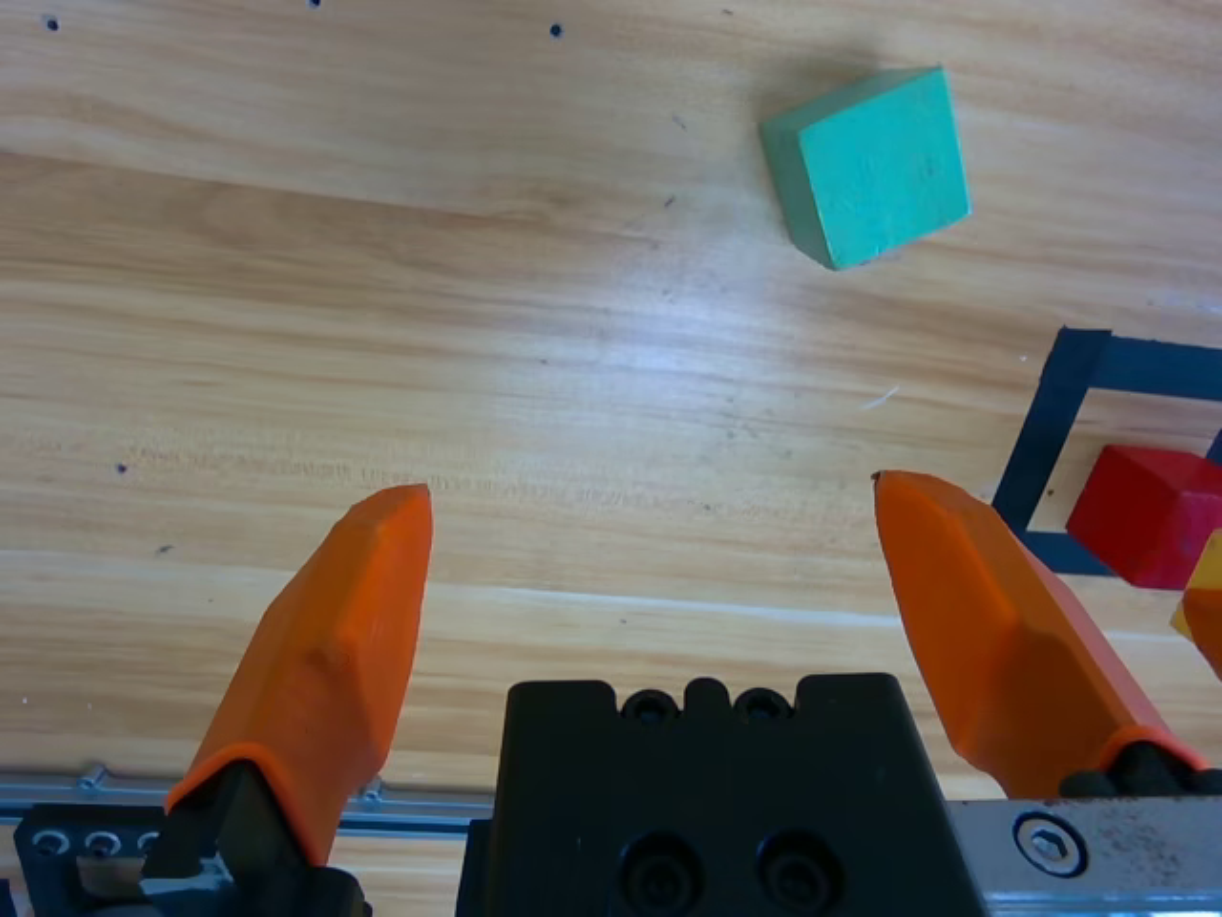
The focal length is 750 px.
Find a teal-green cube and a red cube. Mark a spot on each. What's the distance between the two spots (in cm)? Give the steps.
Teal-green cube: at (869, 165), depth ≈ 19.8 cm
Red cube: at (1146, 516), depth ≈ 26.8 cm
Offset across the image ≈ 15.9 cm
Depth offset = 26.8 − 19.8 = 7.0 cm
Distance = √(offset across the image² + depth offset²) = √(15.9² + 7.0²) = 17.4 cm
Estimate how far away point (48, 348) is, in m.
0.241
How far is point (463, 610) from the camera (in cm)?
30.0
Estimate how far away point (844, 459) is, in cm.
28.3
